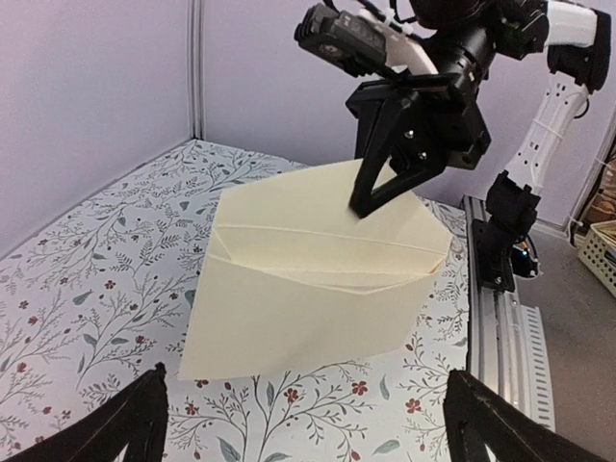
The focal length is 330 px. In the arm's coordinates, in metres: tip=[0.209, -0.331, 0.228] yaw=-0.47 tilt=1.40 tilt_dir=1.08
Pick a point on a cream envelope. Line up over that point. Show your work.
Cream envelope: at (309, 284)
Spot straight below the gripper: below the picture
Gap right in the picture ≈ 0.007 m
Gap up in the picture ≈ 0.097 m
Picture right, in the arm's axes = (cos(yaw), sin(yaw)) = (cos(-0.47), sin(-0.47)) = (0.892, -0.453)
Picture up, in the arm's axes = (-sin(yaw), cos(yaw)) = (0.453, 0.892)
Move = gap right * picture right + gap up * picture up = 0.007 * (0.892, -0.453) + 0.097 * (0.453, 0.892) = (0.050, 0.083) m
New position = tip + move = (0.209, -0.331) + (0.050, 0.083) = (0.259, -0.248) m
Distance to move = sqrt(0.050^2 + 0.083^2) = 0.097 m
Lined up before moving (within 0.02 m)? 0.097 >= 0.02, so no
